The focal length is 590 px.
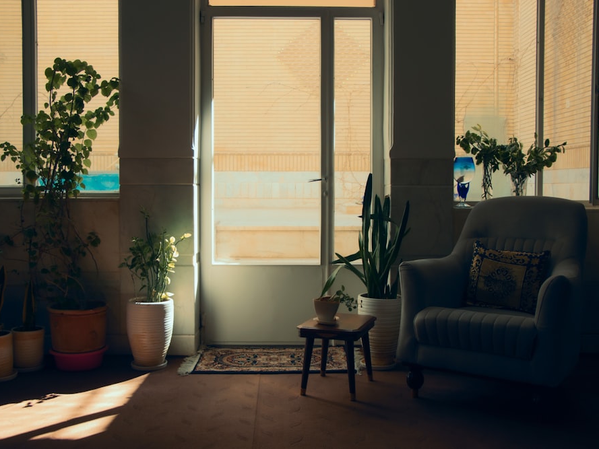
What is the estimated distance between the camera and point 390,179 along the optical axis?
371 cm

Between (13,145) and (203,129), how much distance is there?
1196 millimetres

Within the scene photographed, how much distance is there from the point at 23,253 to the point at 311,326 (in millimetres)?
1999

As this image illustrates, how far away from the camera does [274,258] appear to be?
395 centimetres

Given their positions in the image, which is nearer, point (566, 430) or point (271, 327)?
point (566, 430)

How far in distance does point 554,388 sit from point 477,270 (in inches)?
29.0

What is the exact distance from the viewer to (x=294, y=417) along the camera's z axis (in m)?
2.69

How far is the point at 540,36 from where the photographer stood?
13.1 feet

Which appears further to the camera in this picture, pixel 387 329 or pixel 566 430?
pixel 387 329

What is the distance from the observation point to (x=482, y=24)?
3.89m

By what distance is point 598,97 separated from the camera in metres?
3.91

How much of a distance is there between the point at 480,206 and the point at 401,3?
1365mm

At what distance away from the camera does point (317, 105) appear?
3.92 meters

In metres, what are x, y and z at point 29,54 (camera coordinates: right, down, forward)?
(-1.75, -1.10, 3.79)

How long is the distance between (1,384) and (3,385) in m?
0.03

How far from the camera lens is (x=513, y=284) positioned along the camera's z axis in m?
3.04

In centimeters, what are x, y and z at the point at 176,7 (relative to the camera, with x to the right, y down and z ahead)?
(-76, -134, 361)

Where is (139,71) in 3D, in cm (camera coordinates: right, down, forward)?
(-99, -95, 362)

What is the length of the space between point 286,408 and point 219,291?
4.21 ft

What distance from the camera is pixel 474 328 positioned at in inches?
107
